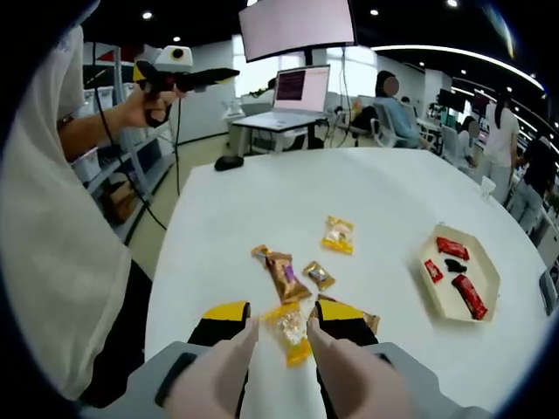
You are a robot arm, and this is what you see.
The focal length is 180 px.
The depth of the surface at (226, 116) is 177 cm.
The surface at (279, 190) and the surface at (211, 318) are 37 cm apart.
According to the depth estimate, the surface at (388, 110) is 130 cm from the camera.
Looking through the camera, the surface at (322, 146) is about 177 cm away.
